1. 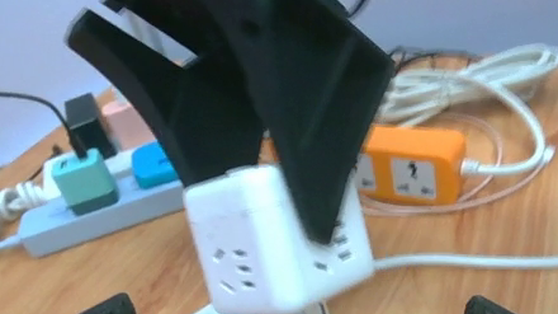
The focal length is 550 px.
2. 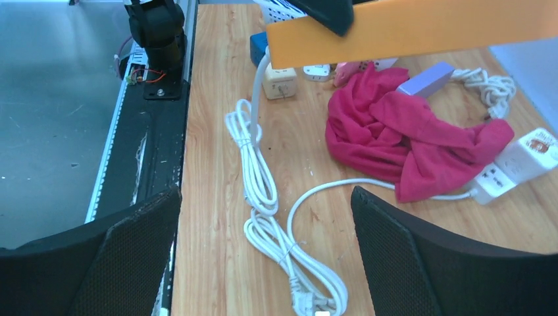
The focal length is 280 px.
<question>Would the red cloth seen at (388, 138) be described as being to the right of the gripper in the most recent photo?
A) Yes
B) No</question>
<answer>A)</answer>
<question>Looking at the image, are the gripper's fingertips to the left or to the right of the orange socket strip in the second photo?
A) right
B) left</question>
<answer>B)</answer>
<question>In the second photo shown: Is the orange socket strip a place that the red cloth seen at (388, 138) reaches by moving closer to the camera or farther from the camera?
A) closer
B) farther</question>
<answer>A)</answer>
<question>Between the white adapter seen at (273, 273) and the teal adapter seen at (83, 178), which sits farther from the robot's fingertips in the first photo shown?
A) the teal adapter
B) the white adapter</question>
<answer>A)</answer>
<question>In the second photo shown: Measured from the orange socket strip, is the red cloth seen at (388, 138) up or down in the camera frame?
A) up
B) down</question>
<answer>B)</answer>
